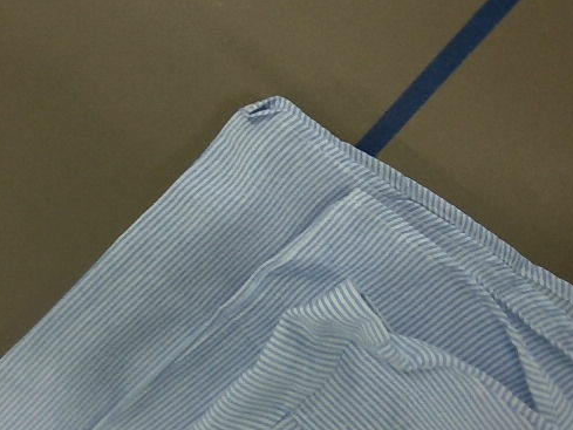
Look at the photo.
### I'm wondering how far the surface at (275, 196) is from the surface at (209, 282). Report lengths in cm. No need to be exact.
5 centimetres.

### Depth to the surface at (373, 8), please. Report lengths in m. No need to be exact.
0.23 metres.

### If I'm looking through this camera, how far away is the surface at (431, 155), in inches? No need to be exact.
9 inches.

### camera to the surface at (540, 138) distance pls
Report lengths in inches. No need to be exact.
9 inches.

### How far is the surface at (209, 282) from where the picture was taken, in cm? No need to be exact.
24 centimetres.

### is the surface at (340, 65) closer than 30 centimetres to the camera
Yes.

